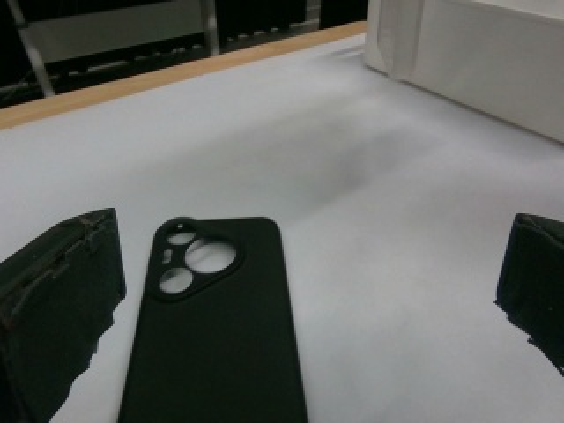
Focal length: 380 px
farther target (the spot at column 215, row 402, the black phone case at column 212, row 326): black phone case at column 212, row 326
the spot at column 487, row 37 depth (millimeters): 341
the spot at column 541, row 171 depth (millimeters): 309
